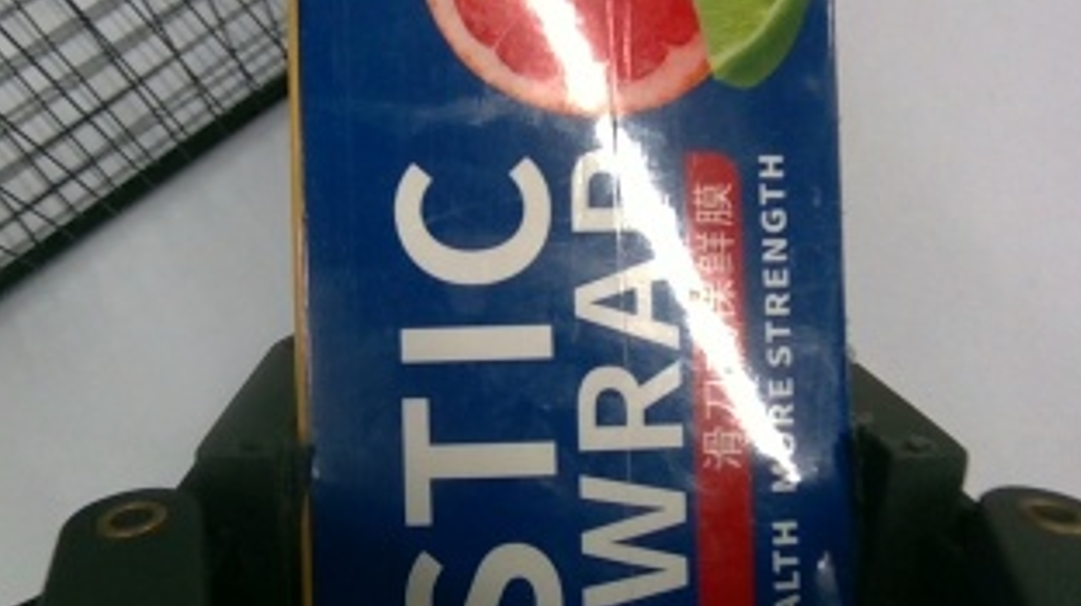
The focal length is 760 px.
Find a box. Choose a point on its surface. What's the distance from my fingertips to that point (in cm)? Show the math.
Where the fingertips would meet: pixel (564, 400), depth ≈ 11.2 cm
Box: pixel (569, 358), depth ≈ 7.7 cm
Forward = object depth − fingertip depth = 7.7 − 11.2 = -3.5 cm
Right of the fingertips ≈ -0.2 cm
Down from the fingertips ≈ -0.6 cm
Distance = √(forward² + right² + down²) = √((-3.5)² + (-0.2)² + (-0.6)²) = 3.6 cm
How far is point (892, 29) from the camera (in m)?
0.248
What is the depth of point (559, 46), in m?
0.078
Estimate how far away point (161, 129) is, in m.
0.224
